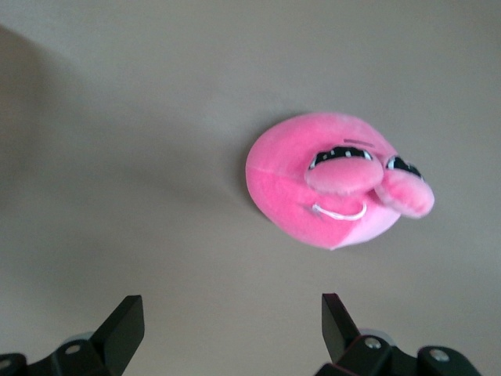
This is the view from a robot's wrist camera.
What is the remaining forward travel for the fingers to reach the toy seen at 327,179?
0.081m

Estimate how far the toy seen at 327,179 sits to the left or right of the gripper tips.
0.071m right

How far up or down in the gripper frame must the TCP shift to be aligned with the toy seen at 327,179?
0.058m up

